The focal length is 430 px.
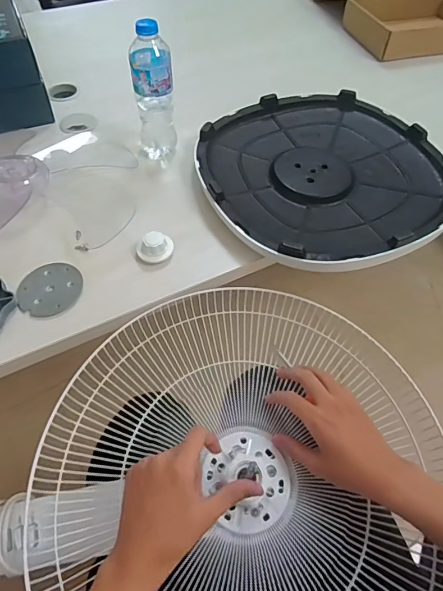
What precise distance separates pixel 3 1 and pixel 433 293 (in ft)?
4.849

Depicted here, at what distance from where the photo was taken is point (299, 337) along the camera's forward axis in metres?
0.594

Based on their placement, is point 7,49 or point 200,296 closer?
point 200,296

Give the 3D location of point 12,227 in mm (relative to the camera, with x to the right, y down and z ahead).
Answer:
(-299, -100, 601)

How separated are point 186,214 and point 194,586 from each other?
17.85 inches

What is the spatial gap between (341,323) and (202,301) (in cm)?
18.6

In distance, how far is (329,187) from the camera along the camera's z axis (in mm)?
660

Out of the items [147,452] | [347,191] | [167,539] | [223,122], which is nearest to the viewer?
[167,539]

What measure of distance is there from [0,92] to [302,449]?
2.416ft

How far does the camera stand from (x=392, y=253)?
22.14 inches

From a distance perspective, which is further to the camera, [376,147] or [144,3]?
[144,3]

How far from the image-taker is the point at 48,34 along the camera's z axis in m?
1.067

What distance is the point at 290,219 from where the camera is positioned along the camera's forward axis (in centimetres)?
63.1

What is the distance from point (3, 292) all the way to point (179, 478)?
320 mm

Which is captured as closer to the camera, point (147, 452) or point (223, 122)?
point (147, 452)

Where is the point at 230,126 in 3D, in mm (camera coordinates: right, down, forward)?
(17, -312, 743)

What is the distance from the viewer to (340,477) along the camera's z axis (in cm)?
46.9

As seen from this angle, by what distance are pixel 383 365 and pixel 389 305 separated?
3.212 ft

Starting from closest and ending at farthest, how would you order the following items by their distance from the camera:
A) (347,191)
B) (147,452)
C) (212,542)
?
1. (212,542)
2. (147,452)
3. (347,191)

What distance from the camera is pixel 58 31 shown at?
3.577 ft

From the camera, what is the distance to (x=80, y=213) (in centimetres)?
63.0

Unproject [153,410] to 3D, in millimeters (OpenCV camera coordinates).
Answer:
(-85, 139, 555)

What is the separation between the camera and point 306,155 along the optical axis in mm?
695
